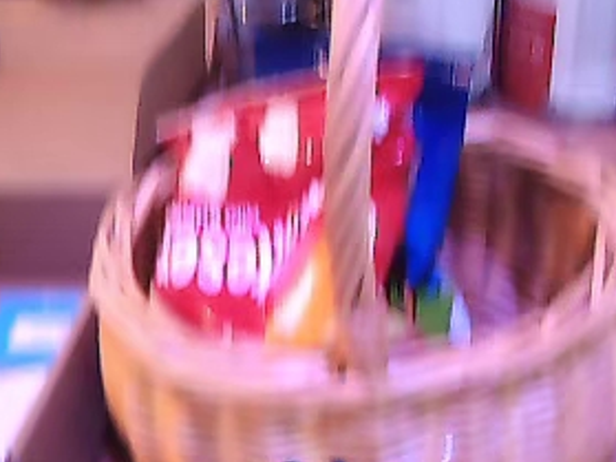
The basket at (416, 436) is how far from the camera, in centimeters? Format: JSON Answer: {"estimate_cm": 33.7}
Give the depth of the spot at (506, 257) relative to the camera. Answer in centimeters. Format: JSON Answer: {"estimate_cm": 47.1}
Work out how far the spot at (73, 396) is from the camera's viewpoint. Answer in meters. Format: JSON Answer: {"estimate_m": 0.415}
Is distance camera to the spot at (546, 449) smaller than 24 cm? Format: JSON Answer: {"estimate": false}
